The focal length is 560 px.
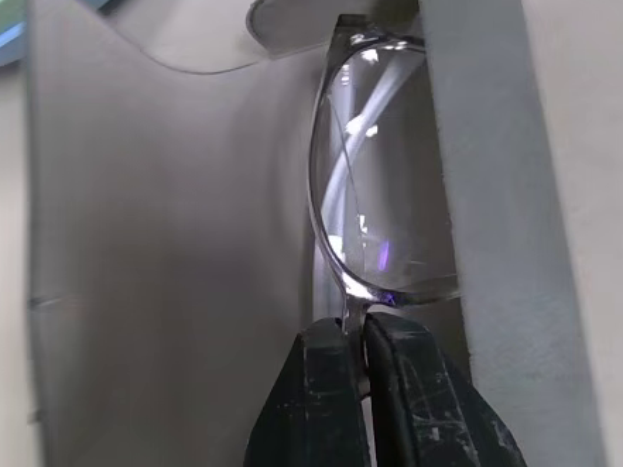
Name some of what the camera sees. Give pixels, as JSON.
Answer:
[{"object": "grey fabric case", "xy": [173, 298]}]

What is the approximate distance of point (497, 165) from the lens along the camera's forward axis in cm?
9.3

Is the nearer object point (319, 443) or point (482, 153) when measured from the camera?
point (319, 443)

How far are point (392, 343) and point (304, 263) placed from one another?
0.154ft

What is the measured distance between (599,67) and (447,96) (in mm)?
45

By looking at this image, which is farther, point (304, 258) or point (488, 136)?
point (304, 258)

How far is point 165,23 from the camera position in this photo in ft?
0.522

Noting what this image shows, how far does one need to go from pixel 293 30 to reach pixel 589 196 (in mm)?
80

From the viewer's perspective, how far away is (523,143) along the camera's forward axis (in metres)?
0.094

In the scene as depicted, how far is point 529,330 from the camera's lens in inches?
3.37

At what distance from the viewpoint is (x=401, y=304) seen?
0.113 metres

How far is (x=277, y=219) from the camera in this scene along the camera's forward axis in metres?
0.138

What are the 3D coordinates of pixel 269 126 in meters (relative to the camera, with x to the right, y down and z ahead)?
(-0.011, -0.027, 0.145)

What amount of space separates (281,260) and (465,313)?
54mm

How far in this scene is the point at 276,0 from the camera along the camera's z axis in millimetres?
138

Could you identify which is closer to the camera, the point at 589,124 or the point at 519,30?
the point at 519,30

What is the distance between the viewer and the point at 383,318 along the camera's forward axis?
0.094 meters

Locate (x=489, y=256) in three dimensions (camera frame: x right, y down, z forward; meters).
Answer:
(0.028, 0.004, 0.089)
